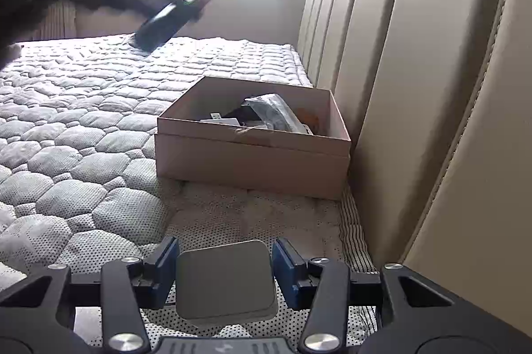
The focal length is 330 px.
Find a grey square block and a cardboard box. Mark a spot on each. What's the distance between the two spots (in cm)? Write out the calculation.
Grey square block: pixel (225, 282), depth: about 11.9 cm
Cardboard box: pixel (251, 151), depth: about 32.7 cm
Difference across the image: about 6.2 cm
Depth difference = 32.7 - 11.9 = 20.8 cm
Total distance = sqrt(difference across the image^2 + depth difference^2) = sqrt(6.2^2 + 20.8^2) = 21.7 cm
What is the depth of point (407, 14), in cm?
24.9
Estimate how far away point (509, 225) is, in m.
0.112
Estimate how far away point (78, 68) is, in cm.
84.1
